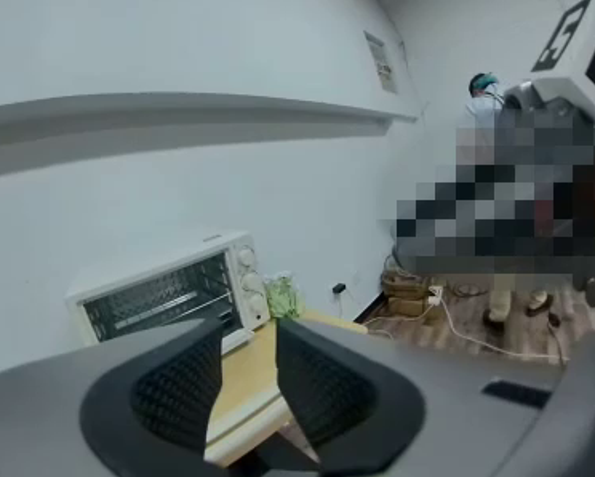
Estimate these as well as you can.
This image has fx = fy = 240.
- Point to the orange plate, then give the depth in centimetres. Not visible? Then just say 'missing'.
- missing
- What's the distance from my viewpoint to the long ledge at (64, 128)? Not visible? Then just say 'missing'.
- Around 51.3 cm
